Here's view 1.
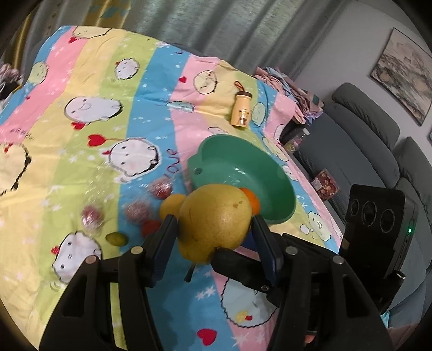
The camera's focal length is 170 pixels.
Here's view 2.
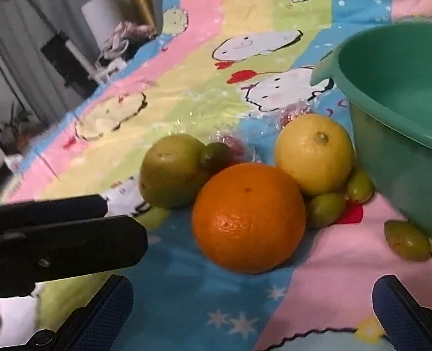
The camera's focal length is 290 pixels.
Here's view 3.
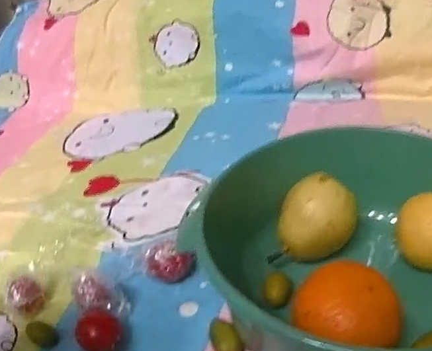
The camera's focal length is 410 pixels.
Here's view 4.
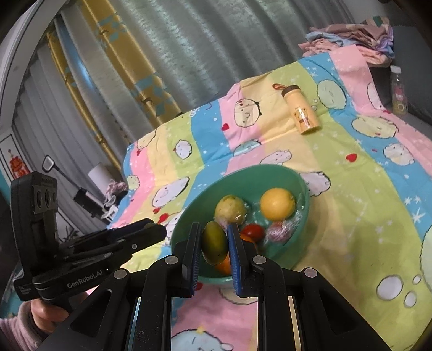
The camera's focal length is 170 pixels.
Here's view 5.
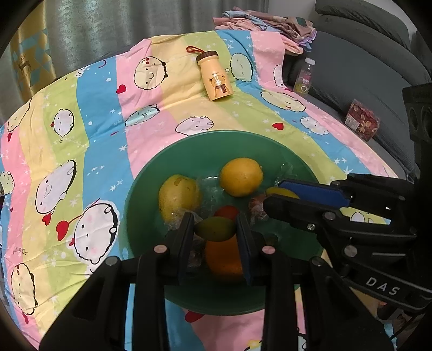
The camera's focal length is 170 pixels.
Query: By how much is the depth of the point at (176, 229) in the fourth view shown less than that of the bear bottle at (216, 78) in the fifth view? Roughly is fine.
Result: 11 cm
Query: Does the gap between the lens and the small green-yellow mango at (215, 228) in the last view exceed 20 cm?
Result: no
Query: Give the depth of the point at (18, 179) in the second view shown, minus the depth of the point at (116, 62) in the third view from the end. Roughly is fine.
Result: -22 cm
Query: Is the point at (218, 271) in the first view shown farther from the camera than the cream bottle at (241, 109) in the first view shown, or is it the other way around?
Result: the cream bottle at (241, 109) in the first view shown
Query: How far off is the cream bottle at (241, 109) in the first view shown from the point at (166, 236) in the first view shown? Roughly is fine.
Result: 57 cm
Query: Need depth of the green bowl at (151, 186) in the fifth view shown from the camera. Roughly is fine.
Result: 18 cm
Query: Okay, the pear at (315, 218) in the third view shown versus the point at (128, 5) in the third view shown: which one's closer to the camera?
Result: the pear at (315, 218) in the third view shown
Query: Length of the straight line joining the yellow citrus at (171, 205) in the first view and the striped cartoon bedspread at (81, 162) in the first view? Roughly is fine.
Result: 18 cm
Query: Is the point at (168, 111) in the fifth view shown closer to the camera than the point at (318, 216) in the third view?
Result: no
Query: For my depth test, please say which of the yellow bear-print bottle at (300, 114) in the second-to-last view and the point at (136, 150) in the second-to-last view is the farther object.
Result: the point at (136, 150) in the second-to-last view
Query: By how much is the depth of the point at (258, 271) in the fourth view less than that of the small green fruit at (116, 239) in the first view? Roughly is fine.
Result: 10 cm
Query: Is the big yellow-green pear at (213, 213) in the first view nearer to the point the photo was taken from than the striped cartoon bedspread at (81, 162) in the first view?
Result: yes
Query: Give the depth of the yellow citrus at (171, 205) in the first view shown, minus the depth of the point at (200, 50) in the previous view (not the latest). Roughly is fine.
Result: -59 cm
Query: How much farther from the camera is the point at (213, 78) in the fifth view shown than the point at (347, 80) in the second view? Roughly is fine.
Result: 25 cm
